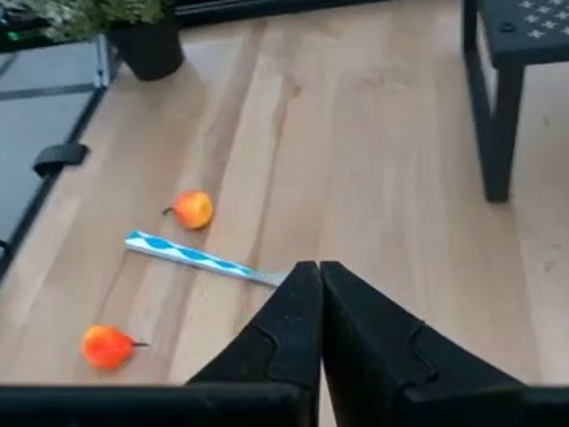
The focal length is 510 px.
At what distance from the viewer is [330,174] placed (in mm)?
432

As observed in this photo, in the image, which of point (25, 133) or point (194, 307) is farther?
point (25, 133)

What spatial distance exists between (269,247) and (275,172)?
0.266ft

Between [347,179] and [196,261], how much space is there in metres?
0.14

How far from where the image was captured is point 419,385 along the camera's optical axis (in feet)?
0.19

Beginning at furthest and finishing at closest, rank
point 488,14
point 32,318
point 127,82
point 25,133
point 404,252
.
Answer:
point 25,133, point 127,82, point 32,318, point 404,252, point 488,14

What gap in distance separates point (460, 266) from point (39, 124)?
85.84 inches

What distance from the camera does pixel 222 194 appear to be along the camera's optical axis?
1.456ft

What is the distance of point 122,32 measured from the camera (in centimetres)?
51.7

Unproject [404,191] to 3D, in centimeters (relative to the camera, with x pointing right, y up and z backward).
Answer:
(9.5, 1.8, -40.3)

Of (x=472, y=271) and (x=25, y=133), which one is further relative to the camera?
(x=25, y=133)

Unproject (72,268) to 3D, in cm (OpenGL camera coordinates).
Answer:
(-18.1, -4.7, -42.6)

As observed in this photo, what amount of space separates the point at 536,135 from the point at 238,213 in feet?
0.83

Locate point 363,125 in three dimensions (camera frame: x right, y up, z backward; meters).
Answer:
(0.072, 0.080, -0.461)

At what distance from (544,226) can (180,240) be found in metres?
0.28

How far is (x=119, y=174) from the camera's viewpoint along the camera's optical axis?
0.49m

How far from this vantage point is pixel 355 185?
418mm

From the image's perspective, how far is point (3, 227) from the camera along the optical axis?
1.542 feet

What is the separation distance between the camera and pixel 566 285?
328mm

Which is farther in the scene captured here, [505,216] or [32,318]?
[32,318]

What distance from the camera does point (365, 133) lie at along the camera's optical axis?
455mm

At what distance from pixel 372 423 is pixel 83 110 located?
58.4cm

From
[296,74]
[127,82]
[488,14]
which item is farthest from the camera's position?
[127,82]
